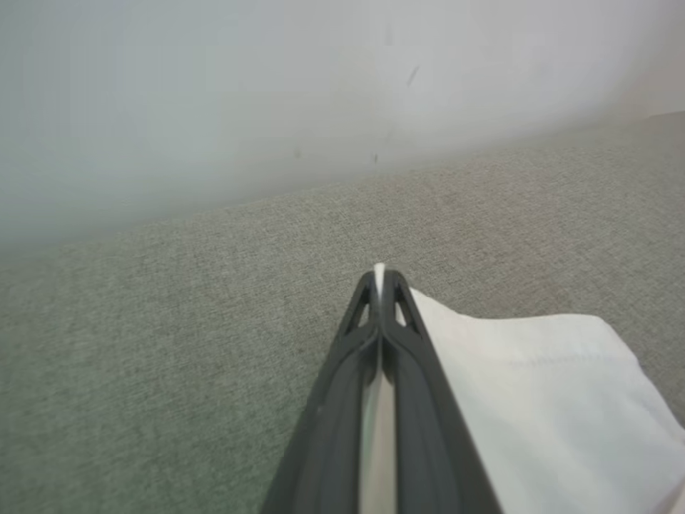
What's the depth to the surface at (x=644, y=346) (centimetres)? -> 14.4 centimetres
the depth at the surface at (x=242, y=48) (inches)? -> 9.8 inches
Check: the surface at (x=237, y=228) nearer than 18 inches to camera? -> Yes
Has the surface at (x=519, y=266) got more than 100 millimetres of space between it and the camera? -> Yes
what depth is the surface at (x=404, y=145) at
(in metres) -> 0.381 metres
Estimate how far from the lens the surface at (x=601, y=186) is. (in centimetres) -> 23.3 centimetres
